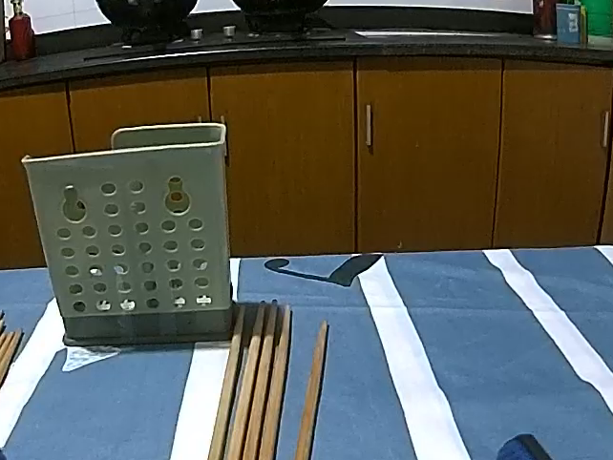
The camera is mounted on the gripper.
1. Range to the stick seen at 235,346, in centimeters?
~40.1 centimeters
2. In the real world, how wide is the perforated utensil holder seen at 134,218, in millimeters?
~130 millimeters
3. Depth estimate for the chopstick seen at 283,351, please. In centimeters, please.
~39.8 centimeters
